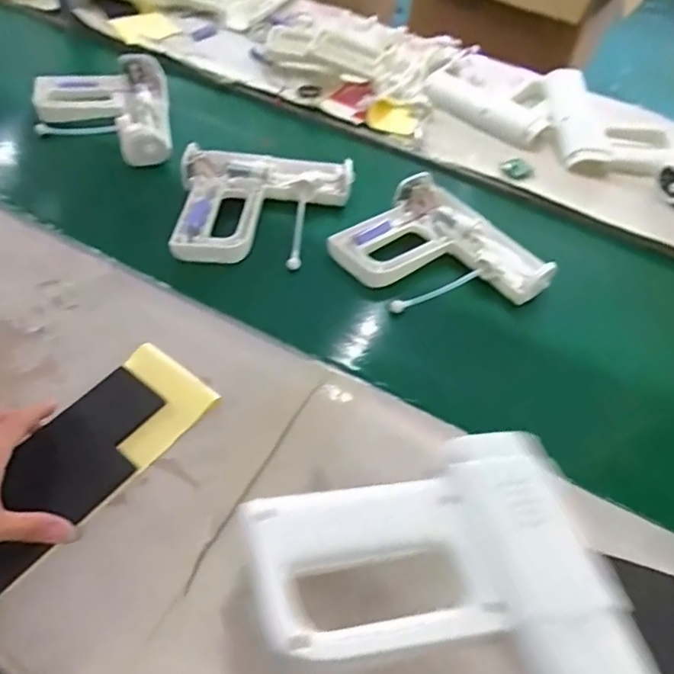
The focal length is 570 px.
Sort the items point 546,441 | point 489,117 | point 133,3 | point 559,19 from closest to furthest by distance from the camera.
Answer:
point 546,441
point 489,117
point 133,3
point 559,19

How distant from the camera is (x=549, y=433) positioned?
2.223 feet

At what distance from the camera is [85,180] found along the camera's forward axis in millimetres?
912

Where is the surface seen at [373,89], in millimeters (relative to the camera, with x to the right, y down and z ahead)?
(59, -394, 904)

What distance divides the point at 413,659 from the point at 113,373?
1.166 feet

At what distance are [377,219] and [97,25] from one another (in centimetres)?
71.3

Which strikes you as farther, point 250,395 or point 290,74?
point 290,74

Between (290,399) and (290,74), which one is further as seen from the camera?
(290,74)

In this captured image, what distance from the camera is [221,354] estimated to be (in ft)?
1.89

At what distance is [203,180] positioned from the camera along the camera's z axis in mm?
724

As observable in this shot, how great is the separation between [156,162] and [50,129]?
0.569 feet

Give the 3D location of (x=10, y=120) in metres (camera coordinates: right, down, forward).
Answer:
(-0.543, -0.361, 0.943)

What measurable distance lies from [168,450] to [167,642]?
152 mm

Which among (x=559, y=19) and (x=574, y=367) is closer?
(x=574, y=367)

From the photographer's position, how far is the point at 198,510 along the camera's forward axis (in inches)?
18.83

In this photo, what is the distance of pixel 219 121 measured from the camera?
0.88 meters

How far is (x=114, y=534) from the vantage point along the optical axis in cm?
45.8

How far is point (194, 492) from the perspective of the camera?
488mm

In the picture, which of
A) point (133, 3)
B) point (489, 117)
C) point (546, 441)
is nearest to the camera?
point (546, 441)

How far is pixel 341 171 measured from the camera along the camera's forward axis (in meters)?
0.74

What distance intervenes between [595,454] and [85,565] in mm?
547

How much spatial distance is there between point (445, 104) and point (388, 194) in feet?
0.89

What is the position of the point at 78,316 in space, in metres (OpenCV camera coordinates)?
(-0.269, -0.022, 0.590)
